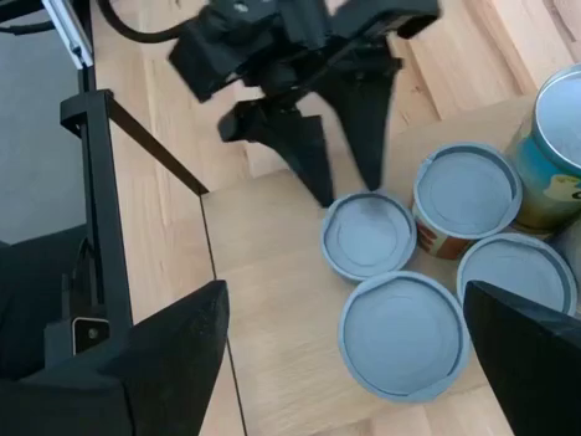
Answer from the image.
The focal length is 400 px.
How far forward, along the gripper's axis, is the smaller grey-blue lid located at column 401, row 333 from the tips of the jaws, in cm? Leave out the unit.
7.9
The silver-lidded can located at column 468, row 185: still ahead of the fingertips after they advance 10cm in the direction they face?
yep
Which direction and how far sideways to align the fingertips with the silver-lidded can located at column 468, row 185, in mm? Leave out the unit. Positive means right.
88
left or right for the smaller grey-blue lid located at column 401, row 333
right
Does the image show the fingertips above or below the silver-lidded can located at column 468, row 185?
below
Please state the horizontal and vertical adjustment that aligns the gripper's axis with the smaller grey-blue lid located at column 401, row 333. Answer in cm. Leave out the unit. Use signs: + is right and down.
3.4, 6.9
